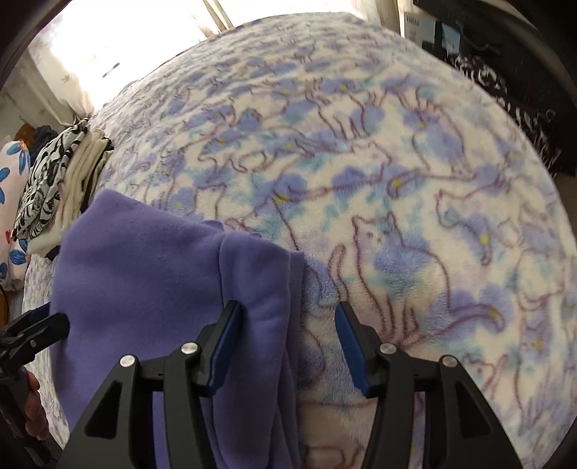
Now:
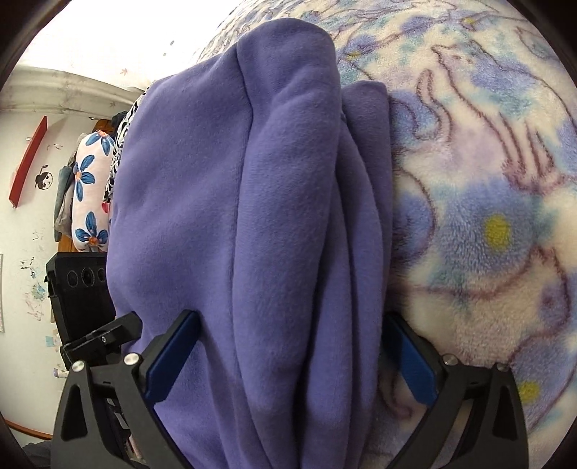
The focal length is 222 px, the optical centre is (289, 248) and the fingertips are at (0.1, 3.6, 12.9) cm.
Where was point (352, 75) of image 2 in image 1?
[276, 226]
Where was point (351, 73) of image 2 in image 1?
[276, 222]
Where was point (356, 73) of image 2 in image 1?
[281, 225]
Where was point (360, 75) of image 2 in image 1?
[284, 229]
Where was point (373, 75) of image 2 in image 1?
[294, 233]
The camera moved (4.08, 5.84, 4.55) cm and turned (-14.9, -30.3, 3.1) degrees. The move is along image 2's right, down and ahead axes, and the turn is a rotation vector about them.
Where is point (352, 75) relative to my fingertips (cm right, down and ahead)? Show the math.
In image 1: (276, 226)
Lens distortion: too large to triangulate
Depth by eye ≈ 12.7 cm
Right of the camera ≈ 4.9 cm
Down from the camera ≈ -13.3 cm
Offset = (right, down, depth) - fingertips = (4.9, -13.3, 12.7) - (0.1, 3.6, 12.9) = (4.8, -16.9, -0.2) cm
Would the fingertips close on that exact spot? no
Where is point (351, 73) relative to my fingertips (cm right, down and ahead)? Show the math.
In image 1: (276, 222)
Lens distortion: too large to triangulate
Depth by eye ≈ 12.8 cm
Right of the camera ≈ 4.9 cm
Down from the camera ≈ -13.7 cm
Offset = (right, down, depth) - fingertips = (4.9, -13.7, 12.8) - (0.1, 3.6, 12.9) = (4.8, -17.3, -0.1) cm
Would the fingertips close on that exact spot? no
